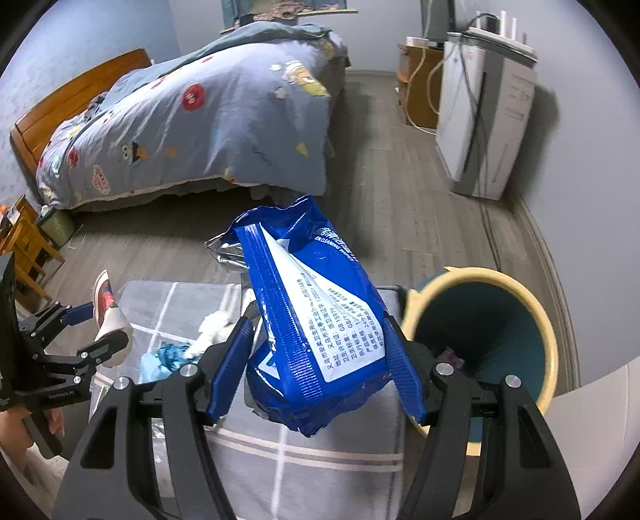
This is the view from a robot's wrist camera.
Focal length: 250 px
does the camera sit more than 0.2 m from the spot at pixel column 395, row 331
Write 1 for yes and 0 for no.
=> 0
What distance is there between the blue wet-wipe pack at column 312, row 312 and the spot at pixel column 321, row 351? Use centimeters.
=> Straight line: 1.9 cm.
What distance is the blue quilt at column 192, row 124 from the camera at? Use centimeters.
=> It's about 51.6 cm away.
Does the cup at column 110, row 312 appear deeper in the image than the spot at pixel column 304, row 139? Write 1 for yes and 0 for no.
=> 0
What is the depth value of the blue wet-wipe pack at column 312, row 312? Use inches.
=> Maybe 4.2 in.
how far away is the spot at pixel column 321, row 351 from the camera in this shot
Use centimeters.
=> 9.6 cm, roughly.
